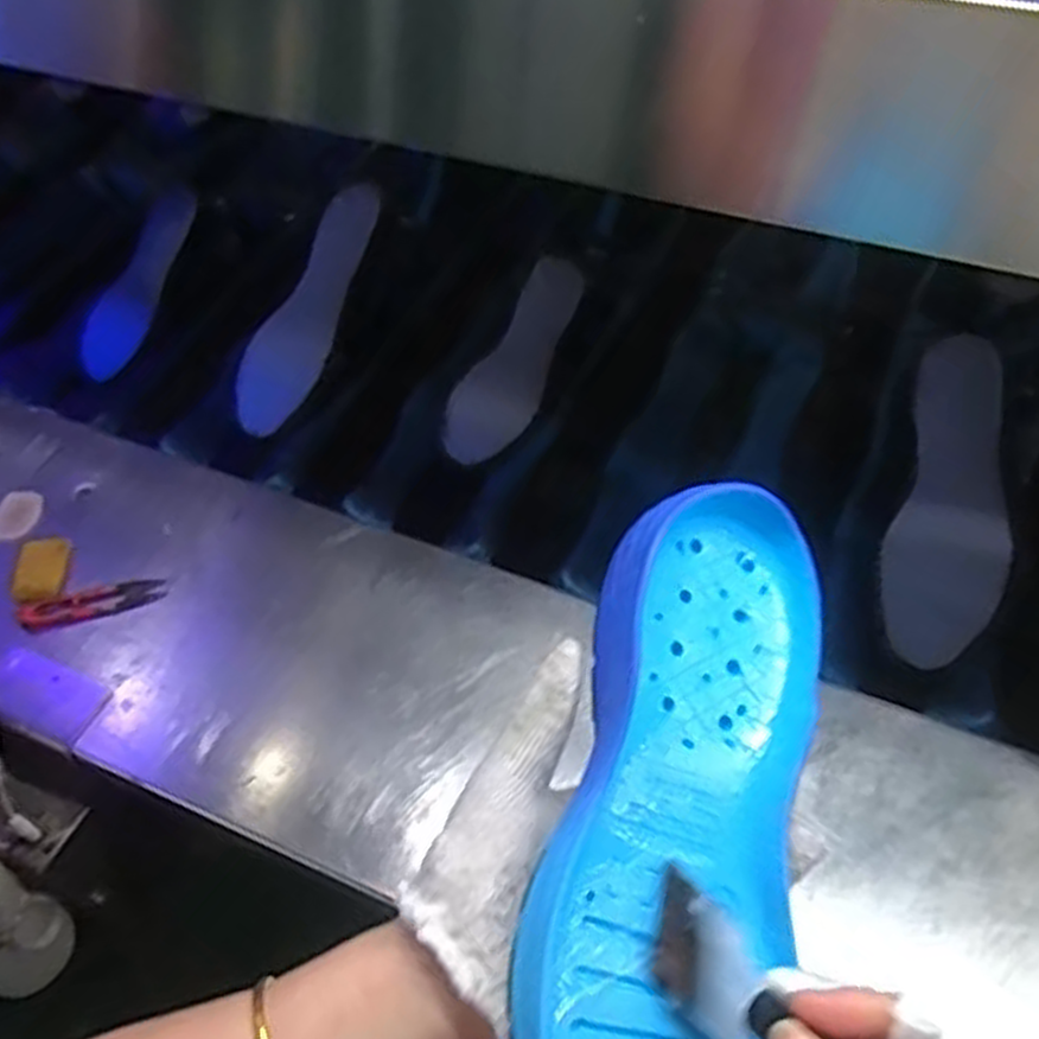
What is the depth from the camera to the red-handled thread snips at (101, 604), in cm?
68.0
